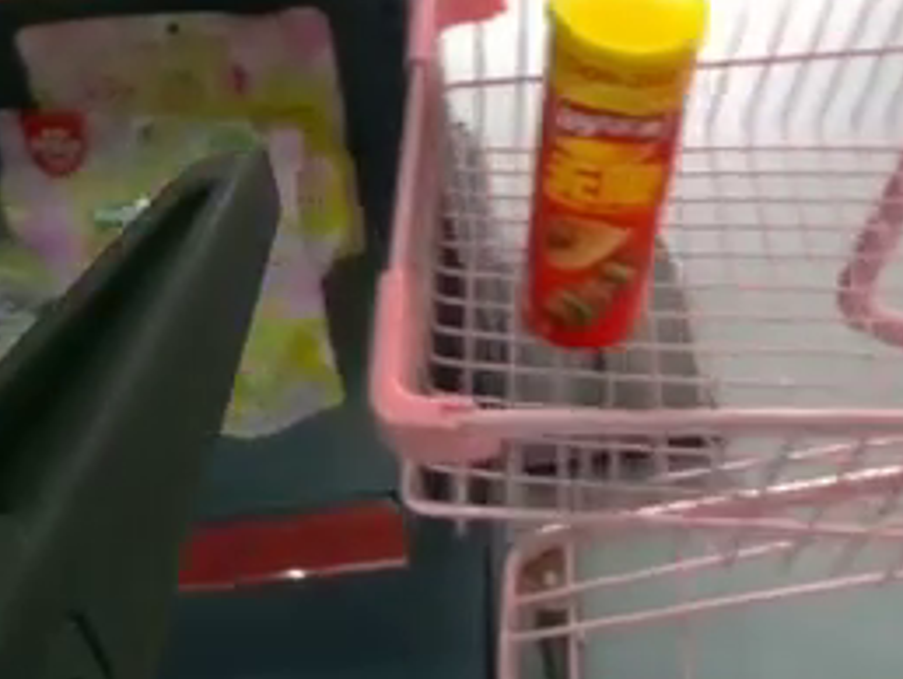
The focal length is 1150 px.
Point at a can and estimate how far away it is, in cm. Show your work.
Position in the image: (631, 8)
Opposite edges: (540, 147), (673, 159)
Apparent span = sqrt((673 - 540)**2 + (159 - 147)**2) = 134 px
Physical span ~ 6.1 cm
Distance from the camera = focal length * physical span / apparent span = 1150 * 6.1 / 134 = 52.4 cm
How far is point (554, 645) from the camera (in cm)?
104.5
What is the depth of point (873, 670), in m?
1.085
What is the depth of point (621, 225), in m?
0.550
